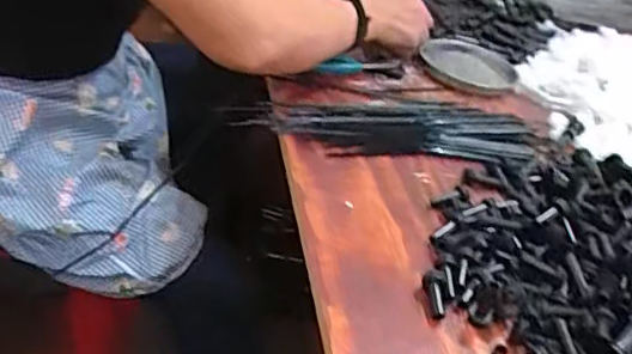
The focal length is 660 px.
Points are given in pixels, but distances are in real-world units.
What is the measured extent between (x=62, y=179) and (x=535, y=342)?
0.572 meters

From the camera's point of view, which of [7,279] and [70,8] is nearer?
[70,8]

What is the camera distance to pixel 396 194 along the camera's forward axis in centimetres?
62.6

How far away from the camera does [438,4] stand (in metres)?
1.027

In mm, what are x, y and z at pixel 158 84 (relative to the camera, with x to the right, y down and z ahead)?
(-243, -143, 1028)

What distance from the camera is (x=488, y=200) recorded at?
618 mm

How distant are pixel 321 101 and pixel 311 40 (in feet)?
0.222

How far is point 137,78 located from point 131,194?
0.240 meters

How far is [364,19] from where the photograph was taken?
756 mm

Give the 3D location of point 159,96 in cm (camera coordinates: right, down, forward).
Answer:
(-24.1, -12.5, 102.5)

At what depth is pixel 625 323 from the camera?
48.2 centimetres

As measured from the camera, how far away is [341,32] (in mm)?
734

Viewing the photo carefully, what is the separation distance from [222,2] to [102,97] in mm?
304

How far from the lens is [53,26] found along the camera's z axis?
815mm

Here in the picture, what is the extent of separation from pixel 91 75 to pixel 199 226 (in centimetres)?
23.8

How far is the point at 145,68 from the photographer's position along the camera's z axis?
1012mm

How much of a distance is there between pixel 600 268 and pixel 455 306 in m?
0.127

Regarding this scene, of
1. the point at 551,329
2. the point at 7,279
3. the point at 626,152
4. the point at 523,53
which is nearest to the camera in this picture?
the point at 551,329

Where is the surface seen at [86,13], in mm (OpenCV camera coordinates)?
(-268, -191, 777)

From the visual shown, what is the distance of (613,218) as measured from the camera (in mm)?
576

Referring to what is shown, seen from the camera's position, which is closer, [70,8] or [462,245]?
[462,245]

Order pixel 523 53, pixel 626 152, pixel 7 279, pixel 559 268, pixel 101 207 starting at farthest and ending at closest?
pixel 7 279
pixel 523 53
pixel 101 207
pixel 626 152
pixel 559 268

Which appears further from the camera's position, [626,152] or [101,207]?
[101,207]
